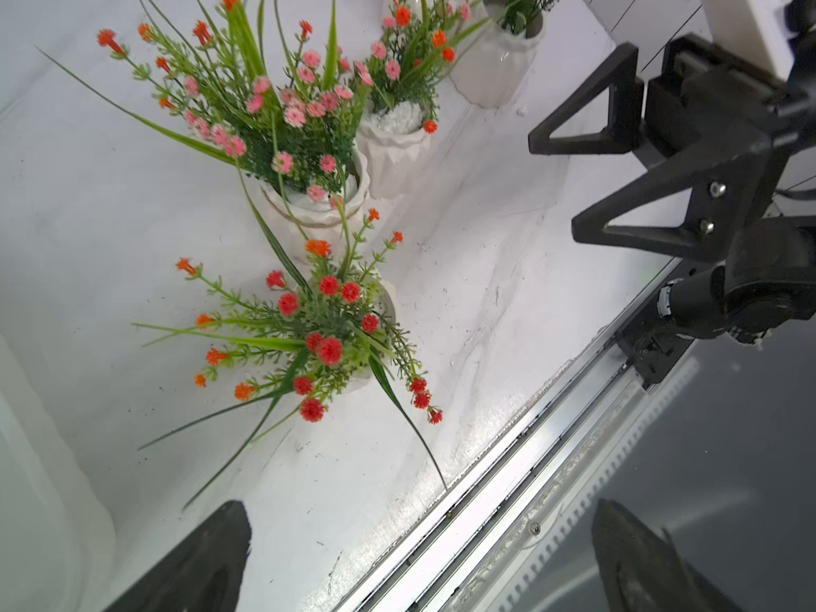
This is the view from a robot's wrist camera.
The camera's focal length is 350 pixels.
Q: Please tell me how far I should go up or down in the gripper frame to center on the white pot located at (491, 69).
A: 14.0 centimetres up
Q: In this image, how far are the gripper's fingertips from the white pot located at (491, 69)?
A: 43.6 centimetres
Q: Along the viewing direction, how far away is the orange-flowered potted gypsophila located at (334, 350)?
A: 15.0 centimetres
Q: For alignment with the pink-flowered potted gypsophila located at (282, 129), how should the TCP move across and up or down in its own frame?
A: 7.6 centimetres left; 8.6 centimetres up
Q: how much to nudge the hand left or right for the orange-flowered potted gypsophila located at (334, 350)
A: 3.4 centimetres left
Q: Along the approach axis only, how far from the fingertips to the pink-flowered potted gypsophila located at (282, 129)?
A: 16.4 centimetres
